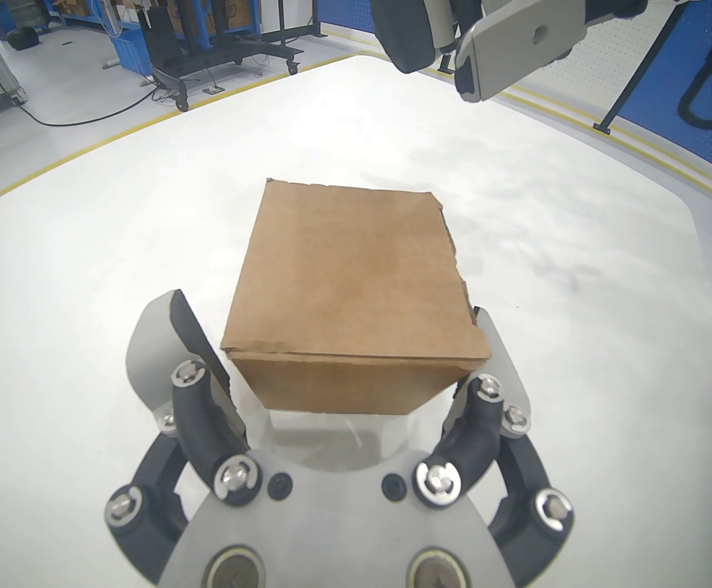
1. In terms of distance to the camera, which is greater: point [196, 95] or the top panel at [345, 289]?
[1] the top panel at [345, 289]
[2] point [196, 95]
2
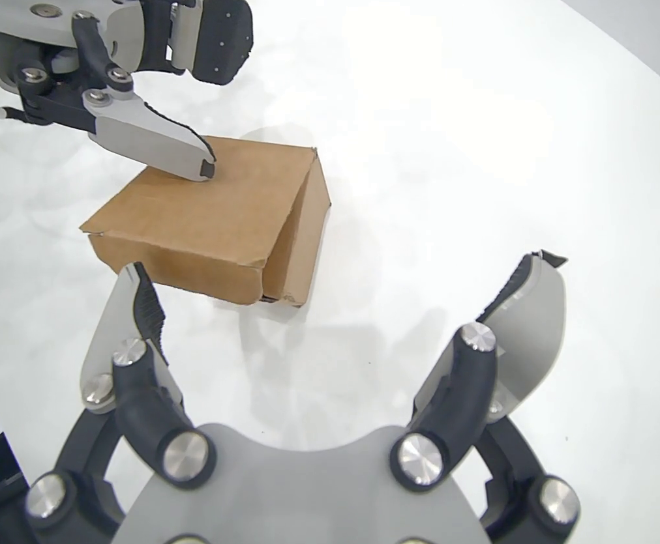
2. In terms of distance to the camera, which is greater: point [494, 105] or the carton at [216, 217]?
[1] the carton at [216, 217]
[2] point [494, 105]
2
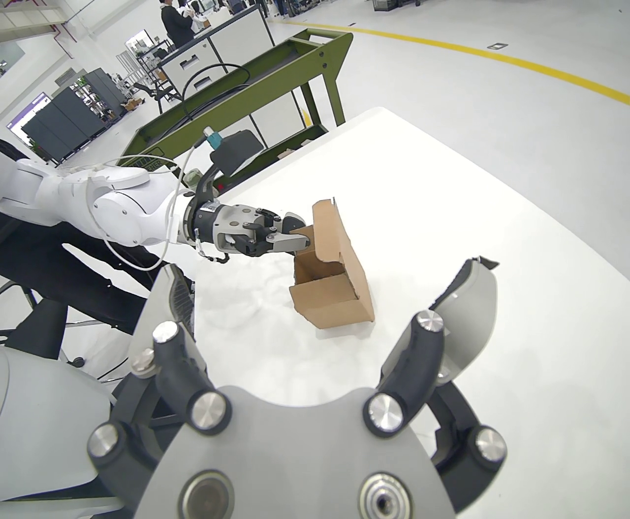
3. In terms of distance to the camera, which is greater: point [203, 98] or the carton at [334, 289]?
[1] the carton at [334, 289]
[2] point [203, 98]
2
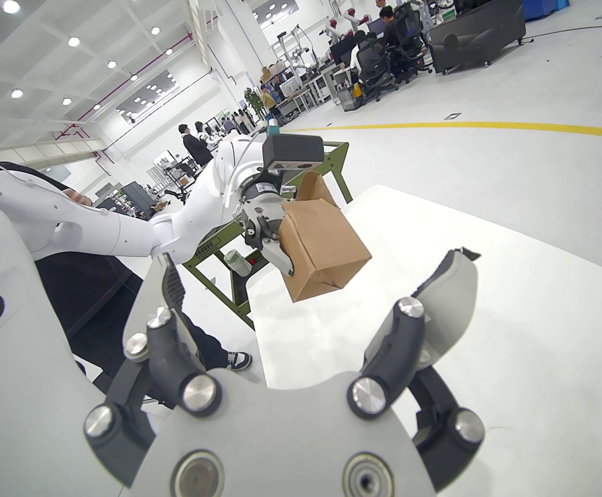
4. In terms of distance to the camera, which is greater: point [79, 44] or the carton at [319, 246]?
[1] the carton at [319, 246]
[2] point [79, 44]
2
